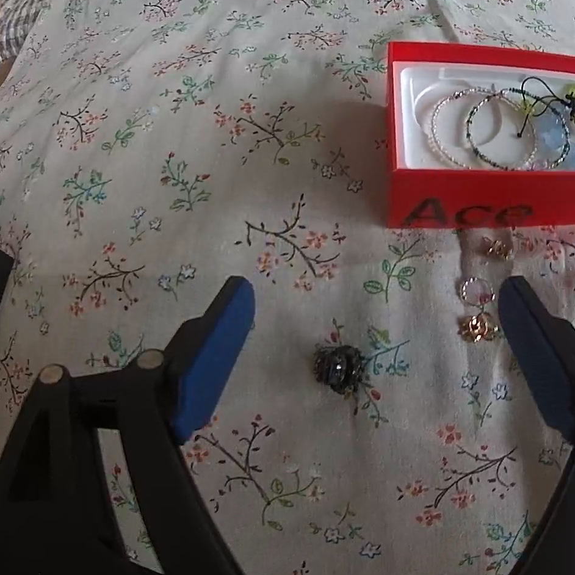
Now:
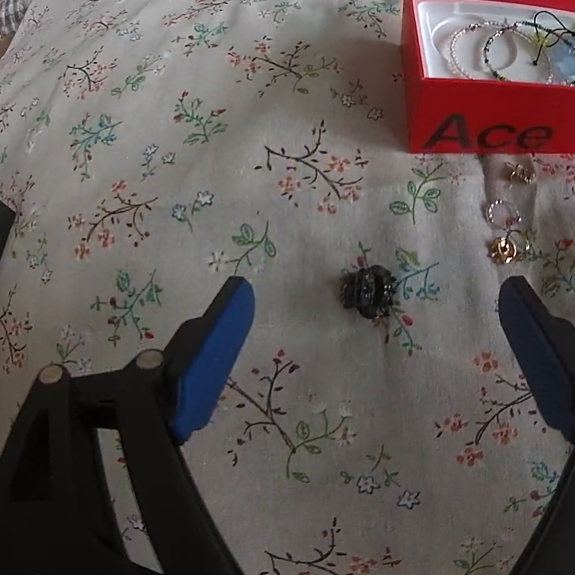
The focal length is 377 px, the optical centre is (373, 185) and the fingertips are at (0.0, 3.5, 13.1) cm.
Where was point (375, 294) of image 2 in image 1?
[345, 372]
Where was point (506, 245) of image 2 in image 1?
[477, 323]
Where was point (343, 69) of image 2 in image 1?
[324, 137]
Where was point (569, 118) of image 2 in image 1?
[549, 198]
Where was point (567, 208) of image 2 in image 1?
[543, 285]
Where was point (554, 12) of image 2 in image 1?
[544, 76]
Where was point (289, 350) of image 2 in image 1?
[266, 416]
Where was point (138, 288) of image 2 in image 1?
[129, 349]
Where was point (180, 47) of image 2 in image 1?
[169, 102]
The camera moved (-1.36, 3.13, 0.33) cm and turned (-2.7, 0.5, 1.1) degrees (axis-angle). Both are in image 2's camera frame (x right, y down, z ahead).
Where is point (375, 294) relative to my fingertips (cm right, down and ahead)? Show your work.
Match in image 1: (345, 372)
Lens distortion: too large to triangulate
Estimated depth ≈ 15.4 cm
Right of the camera = (x − centre x) × depth / focal length = (375 − 373) × 15.4 / 377 = 0.1 cm
Down from the camera = (y − centre y) × depth / focal length = (294 − 185) × 15.4 / 377 = 4.5 cm
From the fingertips = (right, down, depth) − fingertips = (0.1, 4.5, 15.4) − (0.0, 3.5, 13.1) = (0.1, 1.0, 2.3) cm
Is that point where the fingertips would close? no
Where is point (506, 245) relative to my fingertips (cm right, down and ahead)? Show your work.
Match in image 1: (477, 323)
Lens distortion: too large to triangulate
Estimated depth ≈ 18.0 cm
Right of the camera ≈ 6.7 cm
Down from the camera ≈ 3.1 cm
From the fingertips = (right, down, depth) − fingertips = (6.7, 3.1, 18.0) − (0.0, 3.5, 13.1) = (6.7, -0.4, 4.9) cm
Is that point where the fingertips would close? no
